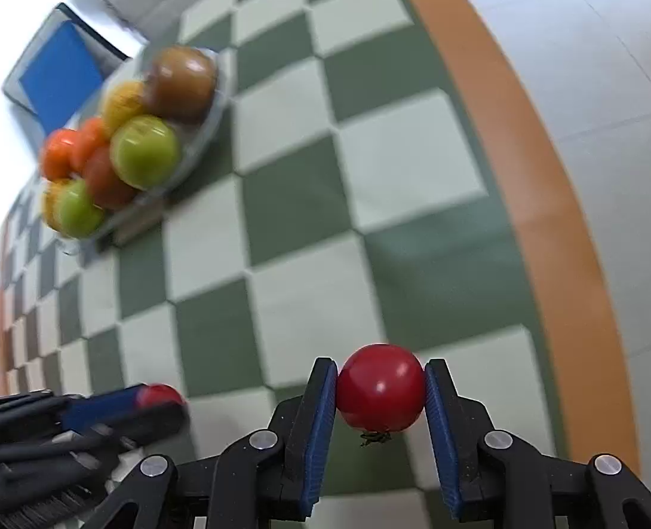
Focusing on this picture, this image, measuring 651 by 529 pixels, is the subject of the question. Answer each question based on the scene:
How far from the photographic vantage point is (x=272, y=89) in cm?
25.9

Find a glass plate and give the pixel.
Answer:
[206, 135]

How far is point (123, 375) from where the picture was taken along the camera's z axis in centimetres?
28.1

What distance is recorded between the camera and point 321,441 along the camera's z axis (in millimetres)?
82

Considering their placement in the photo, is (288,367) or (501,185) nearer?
(501,185)

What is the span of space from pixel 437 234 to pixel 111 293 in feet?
0.95

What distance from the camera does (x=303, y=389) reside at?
0.20 m

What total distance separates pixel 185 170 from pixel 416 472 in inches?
9.72

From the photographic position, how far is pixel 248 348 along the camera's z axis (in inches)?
8.84

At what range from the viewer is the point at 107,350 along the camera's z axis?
0.30 meters

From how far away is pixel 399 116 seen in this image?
0.21 metres

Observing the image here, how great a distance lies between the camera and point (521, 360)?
0.16 metres

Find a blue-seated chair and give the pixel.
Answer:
(60, 73)

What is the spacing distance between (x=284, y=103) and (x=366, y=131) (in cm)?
7.4

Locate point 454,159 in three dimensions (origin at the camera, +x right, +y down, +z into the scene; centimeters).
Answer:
(7.0, -5.9, 18.9)

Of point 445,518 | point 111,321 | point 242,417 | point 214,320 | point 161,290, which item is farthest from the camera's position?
point 111,321

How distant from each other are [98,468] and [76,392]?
0.944ft

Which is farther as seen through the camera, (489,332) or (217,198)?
(217,198)

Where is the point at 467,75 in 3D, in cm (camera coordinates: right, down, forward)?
(8.3, -11.8, 19.3)
